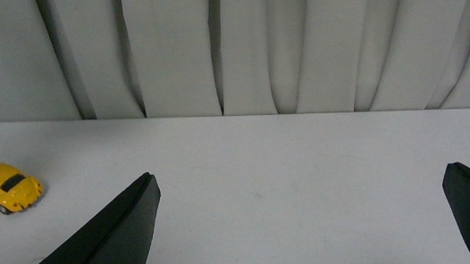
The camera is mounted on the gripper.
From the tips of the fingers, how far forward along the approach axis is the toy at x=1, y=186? About 22.7cm
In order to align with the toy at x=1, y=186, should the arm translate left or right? Left
